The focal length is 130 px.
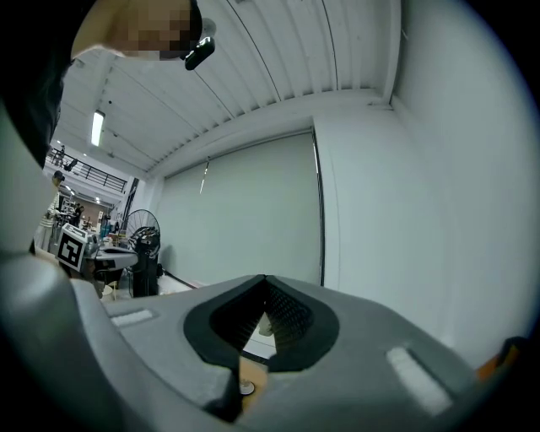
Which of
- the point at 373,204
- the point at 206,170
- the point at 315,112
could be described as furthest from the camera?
the point at 206,170

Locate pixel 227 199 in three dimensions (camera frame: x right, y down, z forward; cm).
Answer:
(-52.8, -17.1, 154.3)

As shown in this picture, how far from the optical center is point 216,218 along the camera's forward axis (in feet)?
5.077

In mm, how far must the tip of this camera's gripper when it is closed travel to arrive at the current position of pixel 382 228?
982

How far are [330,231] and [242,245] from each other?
2.896ft

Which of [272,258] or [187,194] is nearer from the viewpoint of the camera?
[272,258]

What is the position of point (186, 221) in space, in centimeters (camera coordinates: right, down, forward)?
(-131.7, 13.0, 180.4)

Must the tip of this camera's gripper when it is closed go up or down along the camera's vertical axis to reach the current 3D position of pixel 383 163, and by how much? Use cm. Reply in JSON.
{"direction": "up", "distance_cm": 45.4}

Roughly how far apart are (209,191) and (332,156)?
1.592 metres

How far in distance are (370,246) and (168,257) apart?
2758 millimetres

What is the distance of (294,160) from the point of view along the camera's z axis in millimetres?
1313

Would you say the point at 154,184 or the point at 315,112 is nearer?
the point at 315,112

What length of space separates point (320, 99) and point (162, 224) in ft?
10.831

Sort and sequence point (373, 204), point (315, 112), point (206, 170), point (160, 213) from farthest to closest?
point (160, 213), point (206, 170), point (315, 112), point (373, 204)

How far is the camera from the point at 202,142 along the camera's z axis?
171.1 cm

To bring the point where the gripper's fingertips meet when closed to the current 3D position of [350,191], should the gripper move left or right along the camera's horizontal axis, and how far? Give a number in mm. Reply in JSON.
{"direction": "right", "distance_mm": 608}

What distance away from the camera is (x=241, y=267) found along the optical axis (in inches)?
49.78

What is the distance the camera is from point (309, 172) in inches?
48.02

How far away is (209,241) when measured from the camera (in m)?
1.510

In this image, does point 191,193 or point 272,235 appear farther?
point 191,193

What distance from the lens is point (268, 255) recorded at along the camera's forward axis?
46.87 inches

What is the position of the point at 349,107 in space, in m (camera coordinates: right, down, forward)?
(0.848, -1.123, 0.994)

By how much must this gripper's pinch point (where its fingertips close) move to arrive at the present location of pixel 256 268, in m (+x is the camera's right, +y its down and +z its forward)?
(-0.120, 0.495, 1.095)

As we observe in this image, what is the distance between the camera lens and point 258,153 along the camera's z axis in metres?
1.525

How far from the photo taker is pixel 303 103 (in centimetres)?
115.5

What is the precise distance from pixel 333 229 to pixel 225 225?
45.33 inches

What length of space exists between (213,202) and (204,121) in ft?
4.010
